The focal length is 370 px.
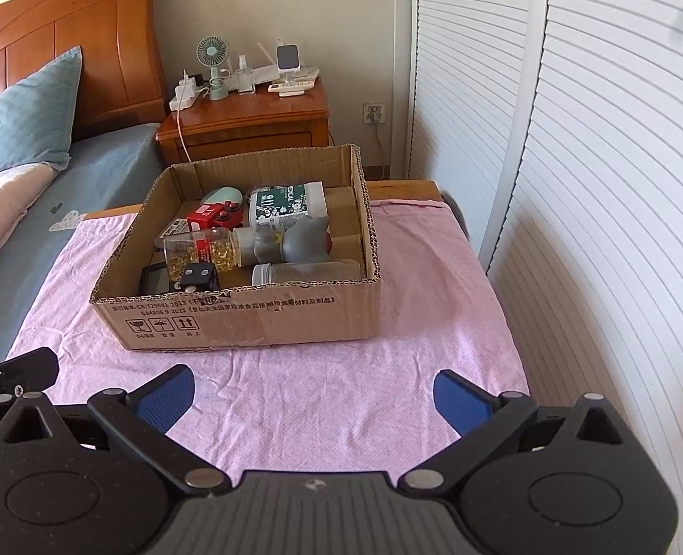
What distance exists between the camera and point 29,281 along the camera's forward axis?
0.515m

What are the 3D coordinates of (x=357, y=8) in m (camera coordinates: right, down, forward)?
(0.071, -0.907, 1.017)

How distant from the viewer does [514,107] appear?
0.594 metres

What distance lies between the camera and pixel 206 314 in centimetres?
28.7

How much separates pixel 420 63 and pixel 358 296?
1.101 m

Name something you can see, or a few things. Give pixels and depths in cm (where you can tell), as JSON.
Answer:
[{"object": "clear jar", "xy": [303, 274]}, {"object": "cardboard box", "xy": [248, 324], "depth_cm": 29.9}, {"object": "black cube", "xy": [201, 277], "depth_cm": 30.8}, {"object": "pink cloth", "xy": [338, 391], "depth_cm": 29.8}, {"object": "red toy", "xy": [213, 214], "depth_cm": 38.0}, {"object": "green label", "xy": [286, 204], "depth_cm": 38.5}]

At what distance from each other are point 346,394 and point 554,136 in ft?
1.520

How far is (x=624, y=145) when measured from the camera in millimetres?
320

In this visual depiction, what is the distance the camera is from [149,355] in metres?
0.320

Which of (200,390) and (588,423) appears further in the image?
(200,390)

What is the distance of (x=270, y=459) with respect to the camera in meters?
0.256

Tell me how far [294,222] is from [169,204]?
19.5cm

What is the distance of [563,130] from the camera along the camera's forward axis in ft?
1.419

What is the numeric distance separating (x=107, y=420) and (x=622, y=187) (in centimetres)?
49.2

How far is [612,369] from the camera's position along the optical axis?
375 mm

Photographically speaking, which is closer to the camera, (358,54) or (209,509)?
(209,509)

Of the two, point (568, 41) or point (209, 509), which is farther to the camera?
point (568, 41)

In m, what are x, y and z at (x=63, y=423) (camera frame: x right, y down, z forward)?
(-0.060, 0.032, 0.060)
